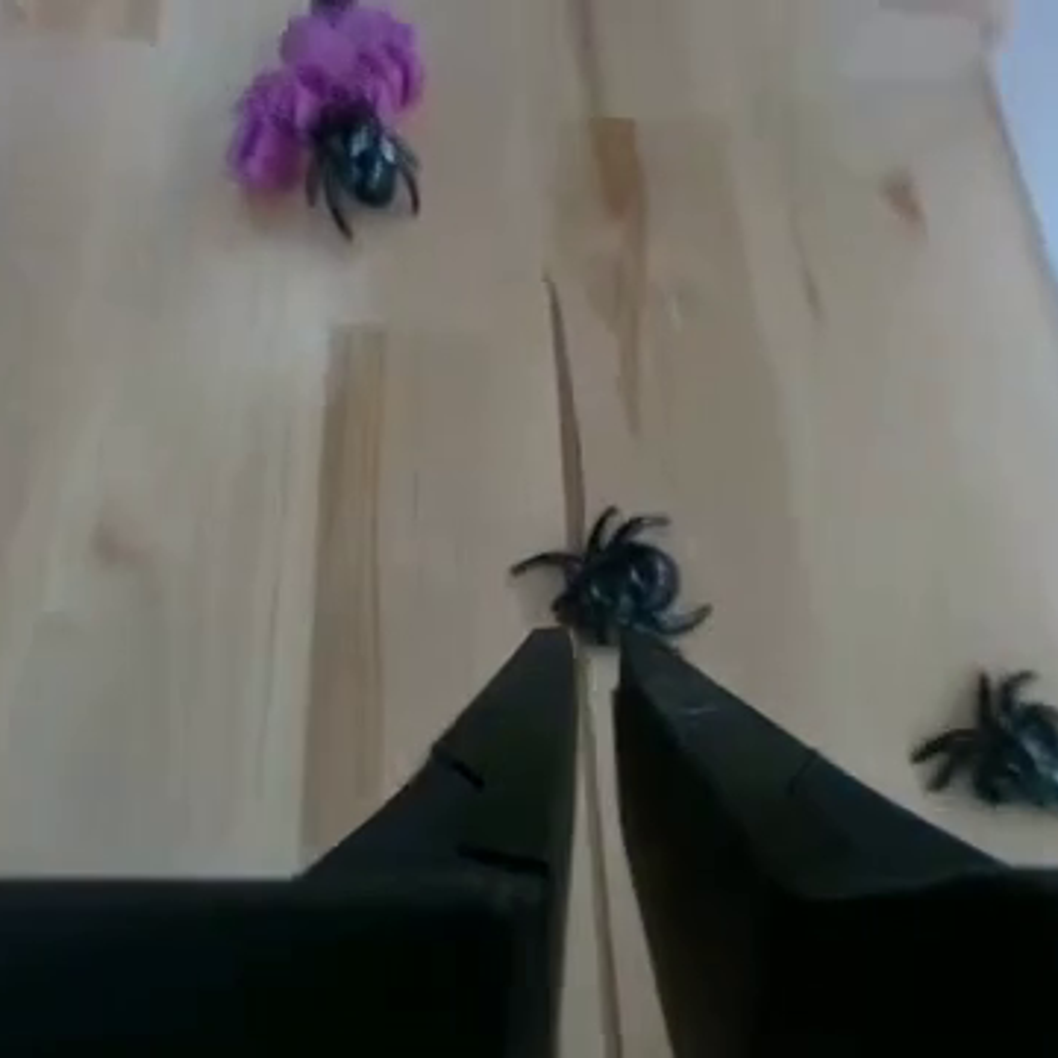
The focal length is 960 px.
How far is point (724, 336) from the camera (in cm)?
19.3
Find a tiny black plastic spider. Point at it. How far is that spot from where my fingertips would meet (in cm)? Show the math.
Where the fingertips would meet: pixel (608, 693), depth ≈ 10.9 cm
Tiny black plastic spider: pixel (365, 163), depth ≈ 19.2 cm
Forward = object depth − fingertip depth = 19.2 − 10.9 = 8.3 cm
Right of the fingertips ≈ -4.1 cm
Down from the fingertips ≈ -9.2 cm
Distance = √(forward² + right² + down²) = √(8.3² + (-4.1)² + (-9.2)²) = 13.1 cm
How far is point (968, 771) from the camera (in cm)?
15.5
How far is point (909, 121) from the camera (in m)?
0.231
